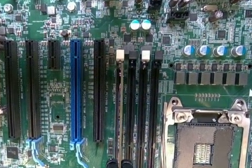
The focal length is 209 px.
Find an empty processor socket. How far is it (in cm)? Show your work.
Position in the image: (206, 153)
Endpoints: (176, 151), (230, 154)
Size in pixels = √((230 - 176)² + (154 - 151)²) = 54 px
True size ≈ 4.8 cm
Distance from the camera = focal length × true size / size in pixels = 209 × 4.8 / 54 = 18.6 cm
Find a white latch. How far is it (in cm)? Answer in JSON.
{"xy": [120, 55], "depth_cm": 16.7}
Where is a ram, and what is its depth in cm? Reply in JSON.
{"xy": [120, 108], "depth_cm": 18.8}
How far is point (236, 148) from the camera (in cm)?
18.6
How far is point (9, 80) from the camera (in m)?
0.191
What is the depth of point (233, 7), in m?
0.172
